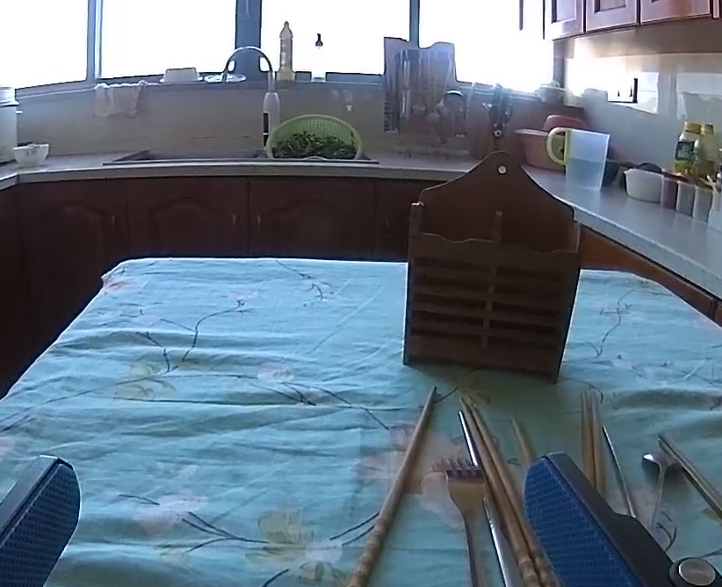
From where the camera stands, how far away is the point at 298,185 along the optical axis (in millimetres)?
1450

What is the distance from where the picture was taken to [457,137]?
1.834 meters

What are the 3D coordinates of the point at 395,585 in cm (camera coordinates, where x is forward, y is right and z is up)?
(24.0, 2.0, -14.4)

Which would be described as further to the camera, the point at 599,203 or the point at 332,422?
the point at 599,203

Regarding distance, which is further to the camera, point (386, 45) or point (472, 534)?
point (386, 45)

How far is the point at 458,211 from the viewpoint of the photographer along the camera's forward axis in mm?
483

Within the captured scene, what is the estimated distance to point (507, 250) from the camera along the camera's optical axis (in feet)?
1.407

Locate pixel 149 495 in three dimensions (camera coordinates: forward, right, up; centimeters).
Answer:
(28.5, -12.2, -11.9)

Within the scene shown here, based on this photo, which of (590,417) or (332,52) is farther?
(332,52)

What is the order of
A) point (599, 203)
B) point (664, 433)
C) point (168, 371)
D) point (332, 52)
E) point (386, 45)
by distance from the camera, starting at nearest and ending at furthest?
point (664, 433)
point (168, 371)
point (599, 203)
point (386, 45)
point (332, 52)

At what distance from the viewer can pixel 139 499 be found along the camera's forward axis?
280 mm

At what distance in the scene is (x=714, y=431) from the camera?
0.372m

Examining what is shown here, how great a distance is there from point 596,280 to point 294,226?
0.936 meters

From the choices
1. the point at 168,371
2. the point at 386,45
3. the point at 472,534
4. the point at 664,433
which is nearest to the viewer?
the point at 472,534

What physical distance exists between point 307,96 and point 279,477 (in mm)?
1780

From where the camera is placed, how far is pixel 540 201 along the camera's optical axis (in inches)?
18.49

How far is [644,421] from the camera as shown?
39.0 cm

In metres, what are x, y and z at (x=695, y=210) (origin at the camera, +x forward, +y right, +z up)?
(1.108, 0.807, 0.199)

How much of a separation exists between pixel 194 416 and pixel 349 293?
29.6cm

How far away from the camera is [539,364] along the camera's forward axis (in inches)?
17.90

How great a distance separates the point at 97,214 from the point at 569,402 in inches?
54.36

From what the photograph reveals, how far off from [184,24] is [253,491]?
2.115 m

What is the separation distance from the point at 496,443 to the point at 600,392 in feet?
0.454
